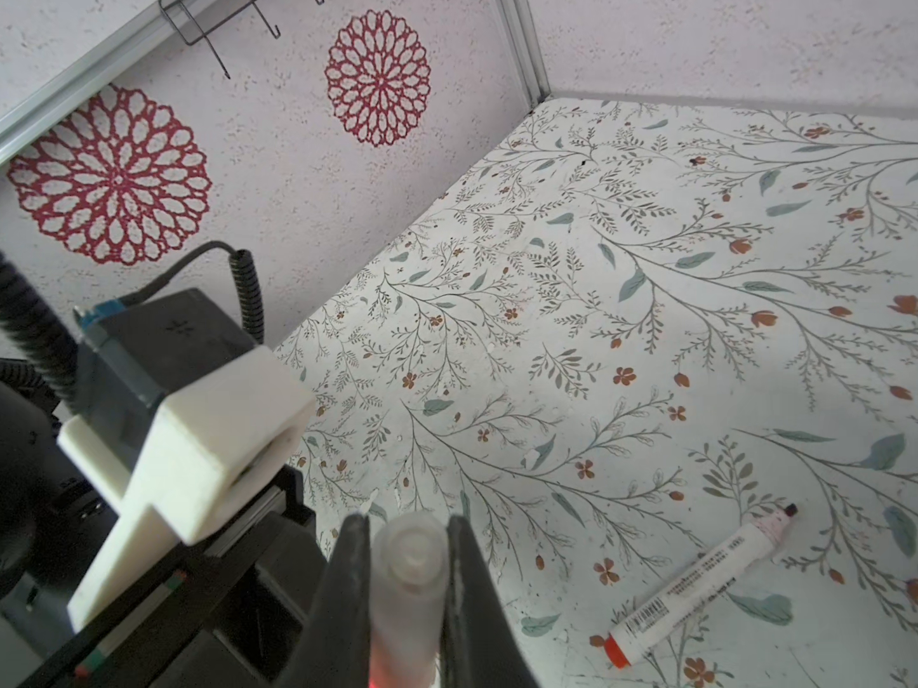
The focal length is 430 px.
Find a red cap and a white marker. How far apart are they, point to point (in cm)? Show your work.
Red cap: pixel (617, 656), depth ~ 23.8 cm
White marker: pixel (706, 580), depth ~ 23.4 cm
Difference across the image ~ 6.3 cm
Depth difference = 23.8 - 23.4 = 0.4 cm
Straight-line distance = sqrt(difference across the image**2 + depth difference**2) = sqrt(6.3**2 + 0.4**2) = 6.3 cm
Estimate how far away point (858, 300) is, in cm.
29.5
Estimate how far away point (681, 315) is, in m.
0.352
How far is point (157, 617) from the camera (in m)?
0.118
